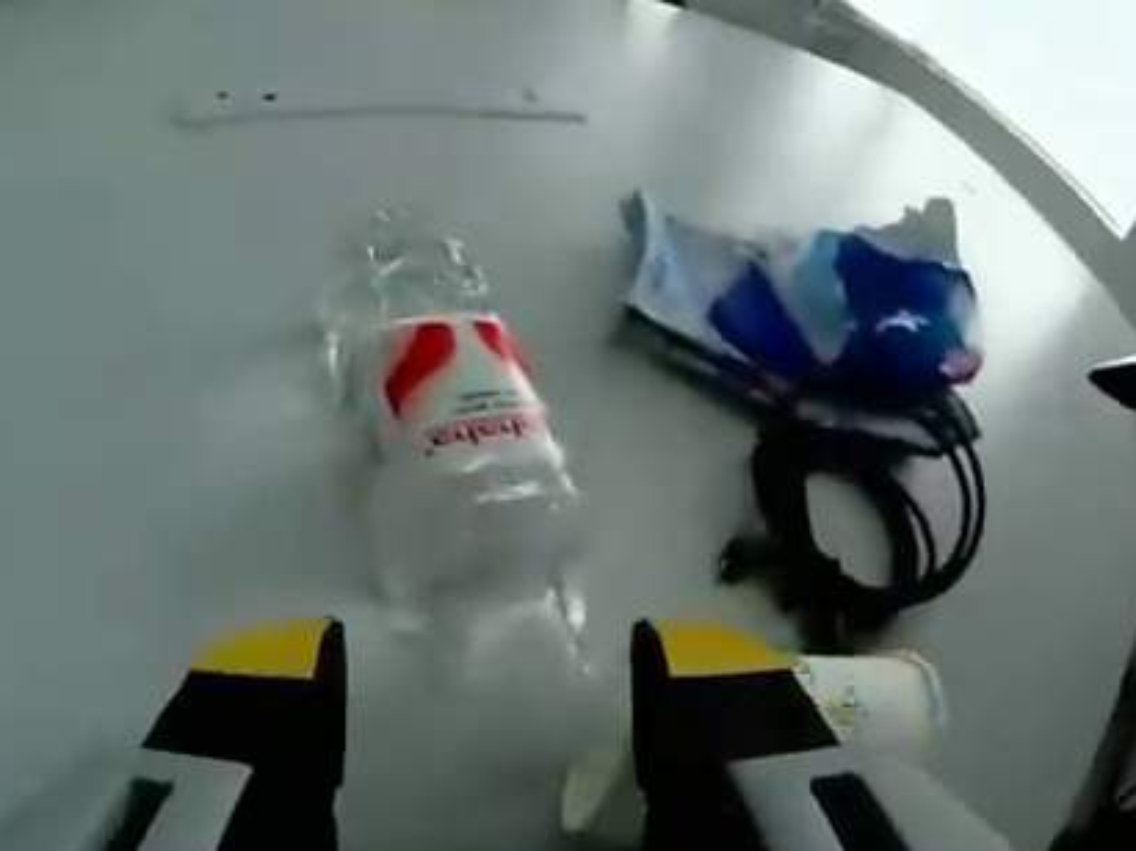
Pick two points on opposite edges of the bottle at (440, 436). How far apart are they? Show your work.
True size ≈ 5.0 cm
Edges: (371, 453), (546, 412)
Size in pixels = √((546 - 371)² + (453 - 412)²) = 180 px
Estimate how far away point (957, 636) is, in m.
0.184
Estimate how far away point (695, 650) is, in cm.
8.9
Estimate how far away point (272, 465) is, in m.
0.195
